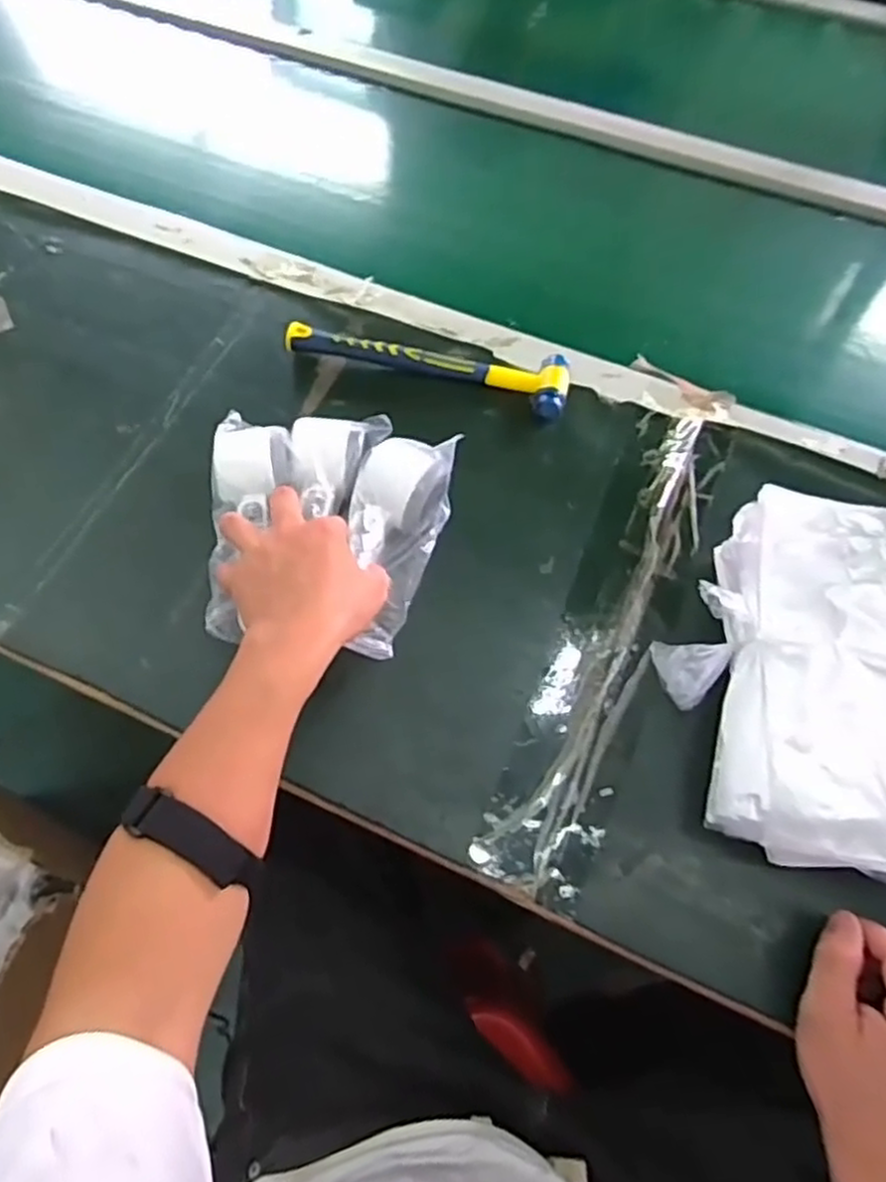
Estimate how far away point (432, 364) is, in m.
0.618
